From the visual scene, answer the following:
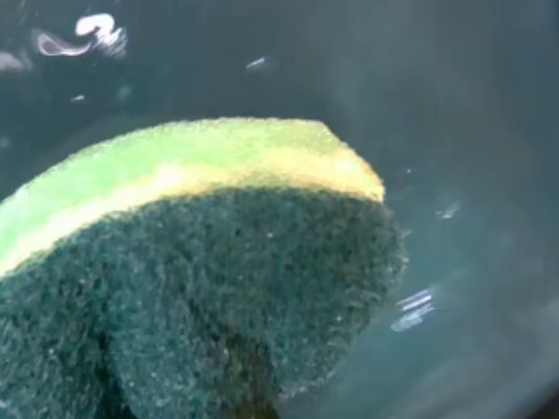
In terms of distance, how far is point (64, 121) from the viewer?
0.108 metres

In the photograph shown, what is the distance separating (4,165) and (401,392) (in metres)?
0.116

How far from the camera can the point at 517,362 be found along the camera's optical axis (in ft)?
0.539

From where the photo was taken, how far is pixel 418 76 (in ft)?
0.451

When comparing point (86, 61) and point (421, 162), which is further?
point (421, 162)

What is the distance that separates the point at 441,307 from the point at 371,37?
7.3 centimetres

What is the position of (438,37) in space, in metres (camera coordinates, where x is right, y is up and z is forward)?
(0.038, 0.041, 0.138)

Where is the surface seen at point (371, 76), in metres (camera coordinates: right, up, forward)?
(0.021, 0.031, 0.133)

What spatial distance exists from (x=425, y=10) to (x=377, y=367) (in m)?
0.090

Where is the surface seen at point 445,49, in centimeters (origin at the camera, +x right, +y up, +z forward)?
(4.0, 3.9, 13.9)

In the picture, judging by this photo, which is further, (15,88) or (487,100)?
(487,100)

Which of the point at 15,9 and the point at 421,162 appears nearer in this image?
the point at 15,9

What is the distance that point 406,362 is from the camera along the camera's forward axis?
0.493 ft

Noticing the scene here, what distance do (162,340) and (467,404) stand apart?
119mm

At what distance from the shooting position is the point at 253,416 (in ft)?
0.246

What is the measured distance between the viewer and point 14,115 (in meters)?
0.104

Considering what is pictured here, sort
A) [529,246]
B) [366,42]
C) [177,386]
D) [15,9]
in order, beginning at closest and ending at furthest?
[177,386] < [15,9] < [366,42] < [529,246]

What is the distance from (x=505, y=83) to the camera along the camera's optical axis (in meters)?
0.147

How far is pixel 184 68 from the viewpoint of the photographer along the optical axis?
0.116 m

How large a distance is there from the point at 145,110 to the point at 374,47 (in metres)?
0.056

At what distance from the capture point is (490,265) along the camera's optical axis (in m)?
0.155

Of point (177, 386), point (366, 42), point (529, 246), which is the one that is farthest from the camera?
point (529, 246)
